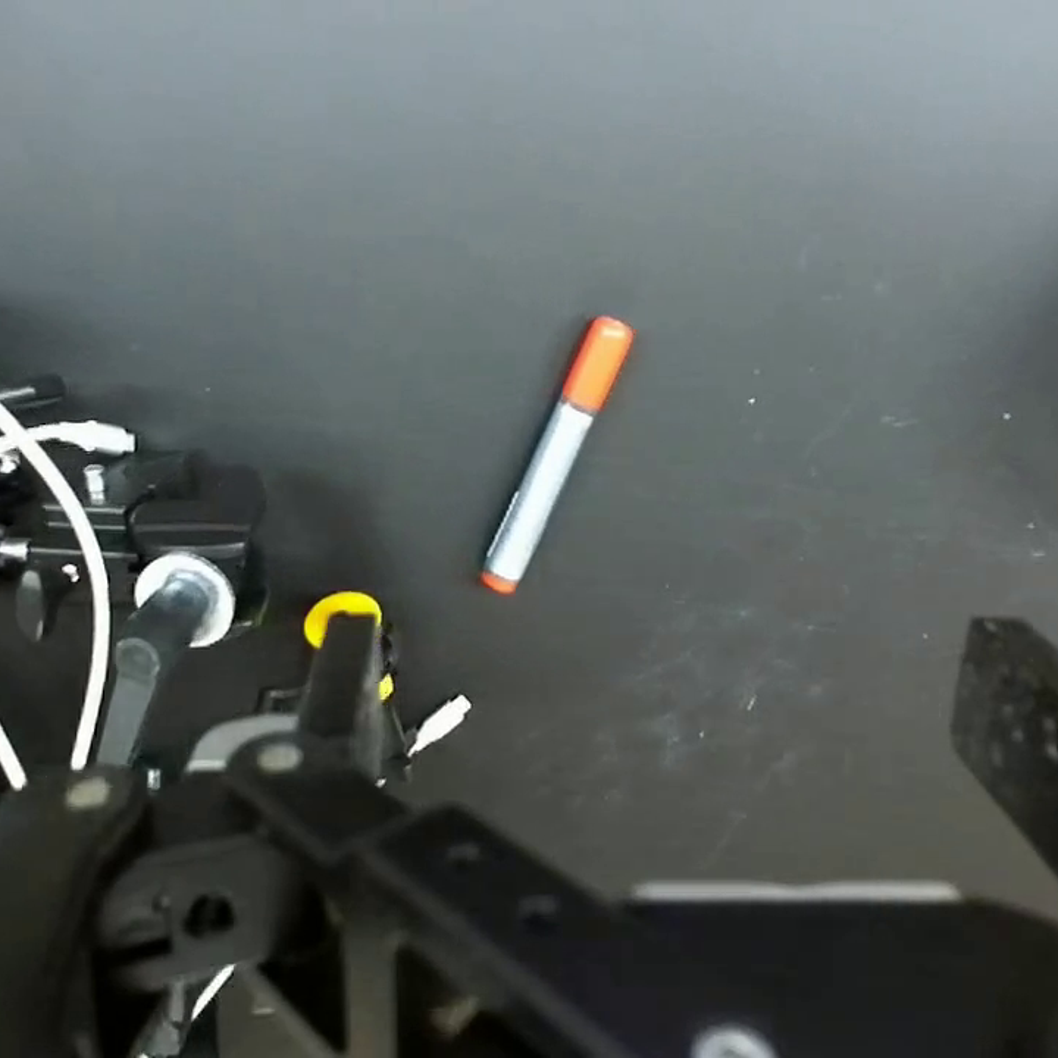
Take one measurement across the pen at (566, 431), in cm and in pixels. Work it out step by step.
Actual size ~ 13.5 cm
Endpoints: (495, 592), (617, 319)
Apparent size = sqrt((617 - 495)**2 + (592 - 319)**2) = 299 px
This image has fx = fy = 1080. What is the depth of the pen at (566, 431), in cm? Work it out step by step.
Distance from the camera = focal length * actual size / apparent size = 1080 * 13.5 / 299 = 48.8 cm
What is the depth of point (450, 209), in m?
0.44
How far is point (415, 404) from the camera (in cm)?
46.8
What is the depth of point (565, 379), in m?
0.47
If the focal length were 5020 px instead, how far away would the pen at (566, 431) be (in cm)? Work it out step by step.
Distance from the camera = focal length * actual size / apparent size = 5020 * 13.5 / 299 = 226.7 cm
